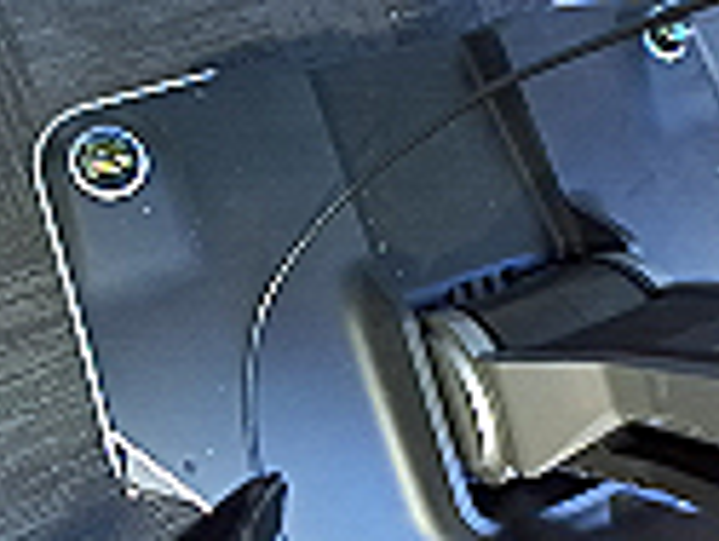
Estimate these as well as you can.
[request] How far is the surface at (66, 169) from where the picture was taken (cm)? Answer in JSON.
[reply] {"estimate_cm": 37.4}
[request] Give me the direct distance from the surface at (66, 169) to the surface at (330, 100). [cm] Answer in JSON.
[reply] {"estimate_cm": 23.6}
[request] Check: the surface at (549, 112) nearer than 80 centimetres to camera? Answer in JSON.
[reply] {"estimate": true}
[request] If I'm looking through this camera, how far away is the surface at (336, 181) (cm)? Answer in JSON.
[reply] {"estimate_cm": 42.8}
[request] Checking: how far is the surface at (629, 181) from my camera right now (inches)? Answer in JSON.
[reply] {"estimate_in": 19.5}
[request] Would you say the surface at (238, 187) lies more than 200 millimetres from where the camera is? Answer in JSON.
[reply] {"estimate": true}
